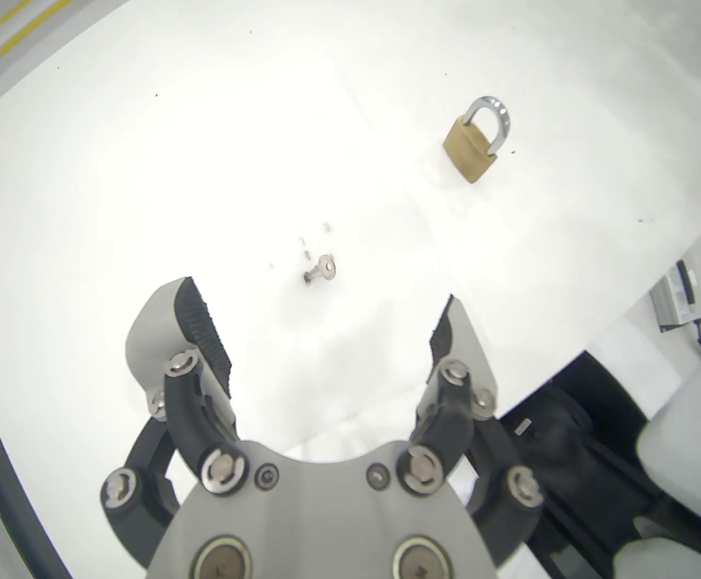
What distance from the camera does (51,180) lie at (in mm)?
241

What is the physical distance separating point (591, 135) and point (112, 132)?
469 millimetres

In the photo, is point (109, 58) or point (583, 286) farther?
point (109, 58)

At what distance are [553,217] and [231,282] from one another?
0.286 meters

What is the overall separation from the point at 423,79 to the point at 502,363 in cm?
26.6

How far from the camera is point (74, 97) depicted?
0.251 metres

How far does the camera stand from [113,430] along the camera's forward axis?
211 millimetres

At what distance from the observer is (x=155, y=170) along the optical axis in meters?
0.238

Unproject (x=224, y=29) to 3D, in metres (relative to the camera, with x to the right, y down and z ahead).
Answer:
(-0.112, -0.274, 0.252)

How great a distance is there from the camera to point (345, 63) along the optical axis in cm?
24.3

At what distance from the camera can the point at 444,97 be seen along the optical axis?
0.236m

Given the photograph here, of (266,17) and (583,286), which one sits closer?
(583,286)

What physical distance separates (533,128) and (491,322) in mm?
188

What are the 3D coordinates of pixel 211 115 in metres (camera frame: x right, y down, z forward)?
(-0.115, -0.170, 0.242)

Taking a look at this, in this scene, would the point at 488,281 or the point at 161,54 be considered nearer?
the point at 488,281

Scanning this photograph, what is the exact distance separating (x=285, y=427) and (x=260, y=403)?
2.7 cm

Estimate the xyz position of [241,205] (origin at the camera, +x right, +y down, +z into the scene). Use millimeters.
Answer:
(-80, -77, 231)

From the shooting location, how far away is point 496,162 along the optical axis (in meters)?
0.228

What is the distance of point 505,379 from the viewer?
204 millimetres

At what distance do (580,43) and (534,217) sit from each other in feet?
0.729

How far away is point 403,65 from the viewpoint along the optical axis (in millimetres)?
241
